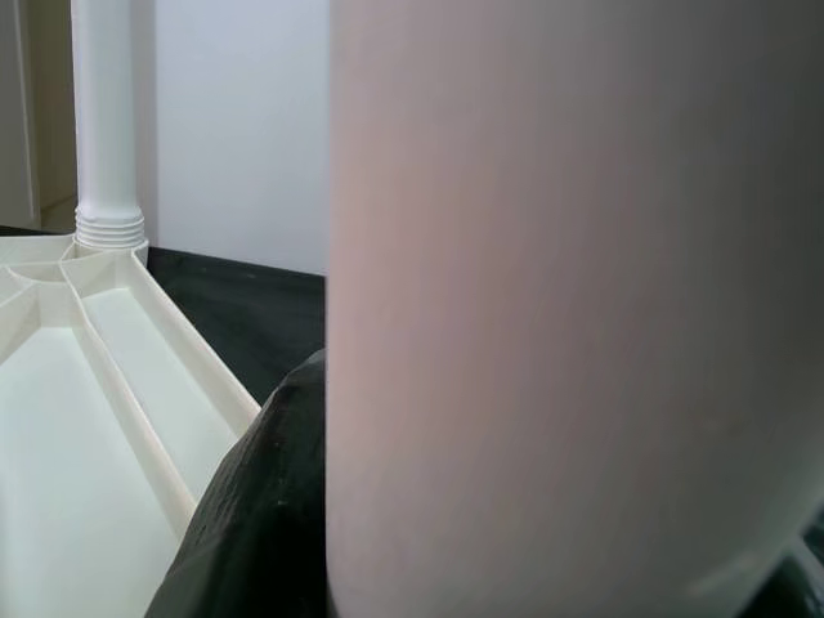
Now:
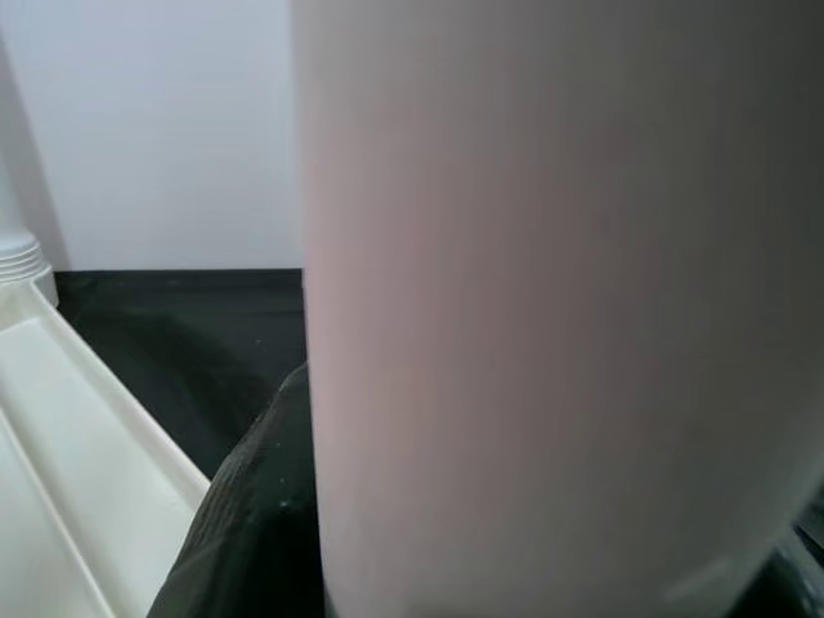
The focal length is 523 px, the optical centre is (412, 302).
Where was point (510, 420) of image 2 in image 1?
out of view
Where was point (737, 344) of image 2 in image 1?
out of view
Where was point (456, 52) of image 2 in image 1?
out of view
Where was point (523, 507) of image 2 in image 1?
out of view
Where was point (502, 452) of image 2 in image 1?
out of view
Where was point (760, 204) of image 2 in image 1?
out of view
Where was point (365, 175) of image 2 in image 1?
out of view
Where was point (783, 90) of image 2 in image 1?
out of view
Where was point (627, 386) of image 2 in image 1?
out of view
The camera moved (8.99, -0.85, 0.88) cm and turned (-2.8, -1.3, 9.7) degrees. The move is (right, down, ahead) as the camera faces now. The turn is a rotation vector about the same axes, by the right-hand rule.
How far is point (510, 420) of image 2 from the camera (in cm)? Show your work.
In image 1: out of view, so can't triangulate
Depth ~ 5.3 cm
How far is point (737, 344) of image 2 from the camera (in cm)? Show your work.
In image 1: out of view, so can't triangulate
Depth ~ 5.2 cm
